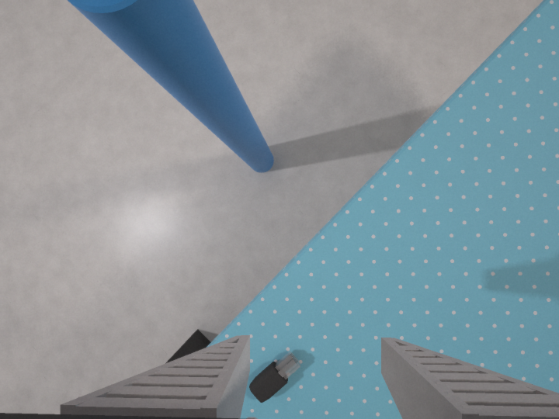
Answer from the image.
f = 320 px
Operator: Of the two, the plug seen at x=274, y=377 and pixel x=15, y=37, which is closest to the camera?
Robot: plug seen at x=274, y=377
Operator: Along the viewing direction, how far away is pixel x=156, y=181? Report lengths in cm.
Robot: 117.7
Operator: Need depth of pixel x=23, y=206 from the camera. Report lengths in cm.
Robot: 121.5
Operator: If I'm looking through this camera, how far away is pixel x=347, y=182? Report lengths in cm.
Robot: 112.3
